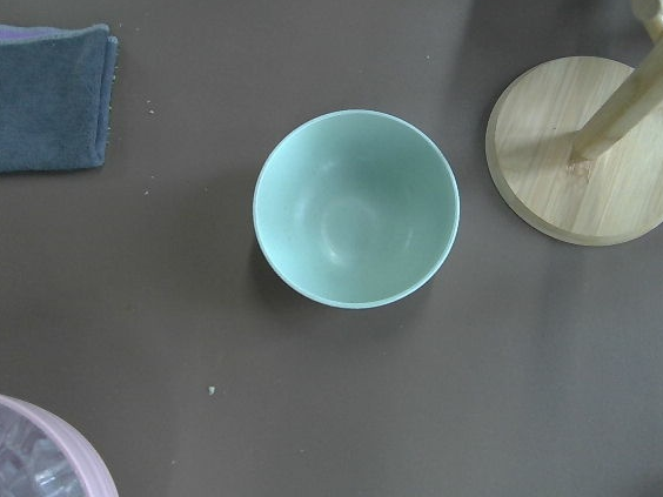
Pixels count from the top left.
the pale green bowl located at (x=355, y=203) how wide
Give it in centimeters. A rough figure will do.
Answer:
13 cm
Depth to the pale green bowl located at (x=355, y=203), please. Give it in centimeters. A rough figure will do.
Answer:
40 cm
